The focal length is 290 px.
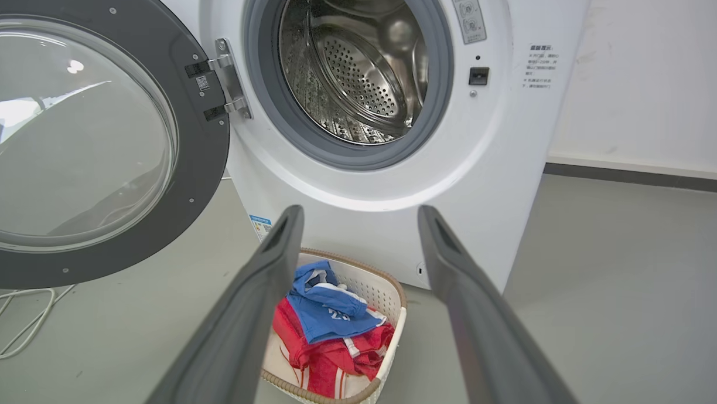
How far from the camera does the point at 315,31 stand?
0.778 meters

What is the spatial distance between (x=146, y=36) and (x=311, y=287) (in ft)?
1.535

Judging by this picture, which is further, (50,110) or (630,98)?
(630,98)

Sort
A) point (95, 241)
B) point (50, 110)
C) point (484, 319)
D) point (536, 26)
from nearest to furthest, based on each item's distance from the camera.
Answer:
point (484, 319) → point (536, 26) → point (50, 110) → point (95, 241)

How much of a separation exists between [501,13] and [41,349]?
3.796ft

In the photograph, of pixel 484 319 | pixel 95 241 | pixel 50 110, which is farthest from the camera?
pixel 95 241

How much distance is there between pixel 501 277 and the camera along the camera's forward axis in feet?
1.776

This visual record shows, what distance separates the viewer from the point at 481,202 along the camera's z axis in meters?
0.456

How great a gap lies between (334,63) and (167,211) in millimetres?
583

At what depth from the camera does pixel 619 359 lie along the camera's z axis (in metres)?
0.521

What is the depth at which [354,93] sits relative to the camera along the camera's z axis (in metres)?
0.843

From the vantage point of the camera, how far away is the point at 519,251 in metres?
0.742

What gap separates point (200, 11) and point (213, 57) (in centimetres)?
7.0

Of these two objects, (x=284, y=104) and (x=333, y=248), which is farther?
(x=333, y=248)

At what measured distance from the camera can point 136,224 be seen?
0.468 m

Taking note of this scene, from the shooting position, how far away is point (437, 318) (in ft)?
2.050

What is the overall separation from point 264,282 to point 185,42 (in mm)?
500

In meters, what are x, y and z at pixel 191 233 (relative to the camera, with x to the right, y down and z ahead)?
(-0.556, 0.105, 0.950)

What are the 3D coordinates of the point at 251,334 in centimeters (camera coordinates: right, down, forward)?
(-2.5, 3.1, 6.7)

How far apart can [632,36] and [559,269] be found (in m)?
0.611

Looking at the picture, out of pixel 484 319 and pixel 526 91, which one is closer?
pixel 484 319

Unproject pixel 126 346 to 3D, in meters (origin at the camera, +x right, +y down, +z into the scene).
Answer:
(-0.540, 0.335, 0.649)

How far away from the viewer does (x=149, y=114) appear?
1.384 ft
